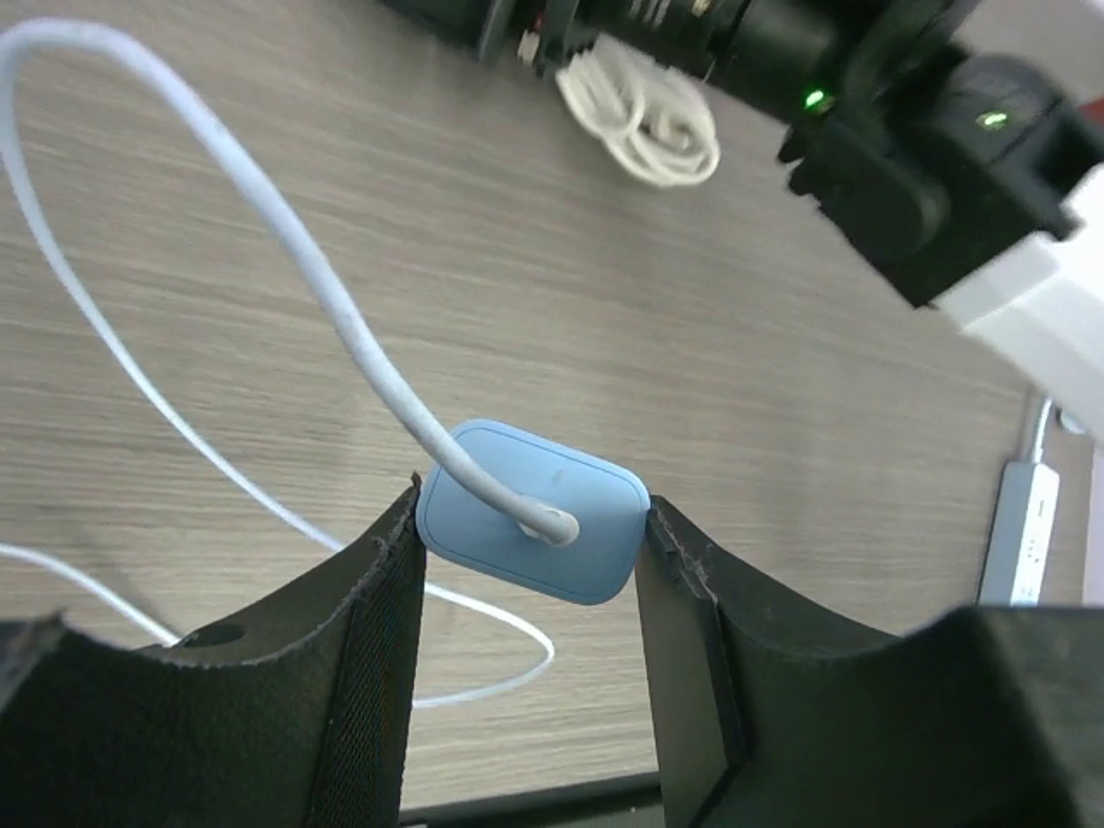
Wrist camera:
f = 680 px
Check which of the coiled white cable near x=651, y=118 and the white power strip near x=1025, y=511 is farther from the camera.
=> The white power strip is the more distant one.
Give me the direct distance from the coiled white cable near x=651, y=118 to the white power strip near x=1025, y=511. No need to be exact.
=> ~18 inches
